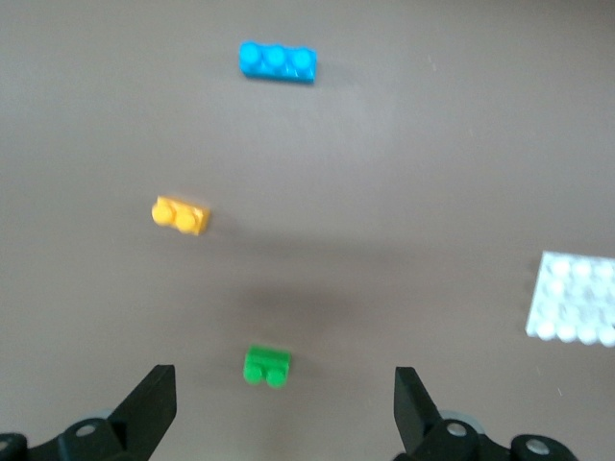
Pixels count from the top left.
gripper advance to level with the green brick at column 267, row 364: 358 mm.
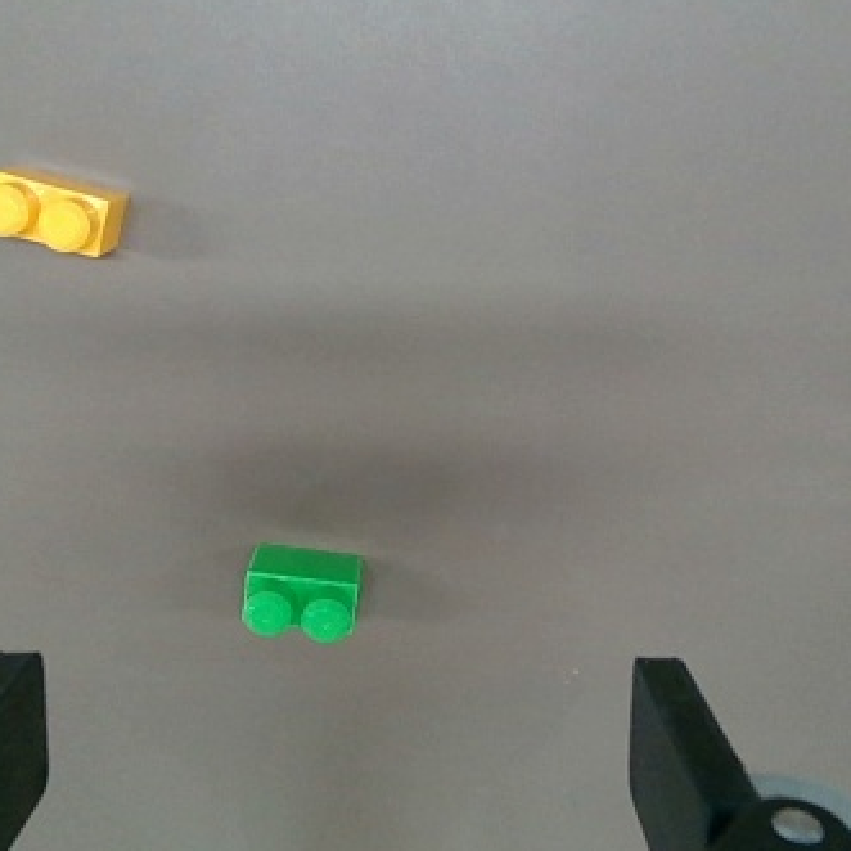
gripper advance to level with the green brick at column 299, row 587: 378 mm.
